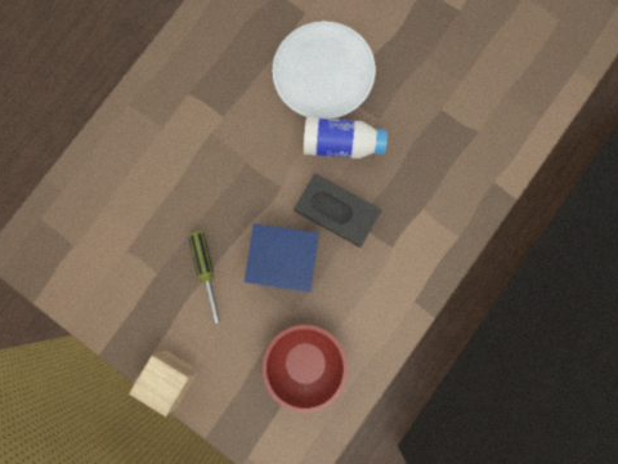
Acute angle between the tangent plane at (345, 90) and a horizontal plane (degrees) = 1
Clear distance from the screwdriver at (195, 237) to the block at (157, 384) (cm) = 6.0
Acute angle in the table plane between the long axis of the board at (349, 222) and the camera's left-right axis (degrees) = 30
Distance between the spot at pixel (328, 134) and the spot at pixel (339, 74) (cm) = 10.7
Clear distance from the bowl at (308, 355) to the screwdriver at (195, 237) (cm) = 7.0
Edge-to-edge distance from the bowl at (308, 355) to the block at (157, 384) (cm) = 8.3
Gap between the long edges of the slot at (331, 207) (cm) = 2.7
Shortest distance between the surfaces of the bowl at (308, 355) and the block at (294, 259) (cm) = 3.8
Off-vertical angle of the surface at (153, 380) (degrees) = 90
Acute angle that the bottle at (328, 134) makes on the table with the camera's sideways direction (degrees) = 5
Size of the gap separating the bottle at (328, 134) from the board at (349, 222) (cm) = 2.2
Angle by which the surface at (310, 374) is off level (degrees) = 1
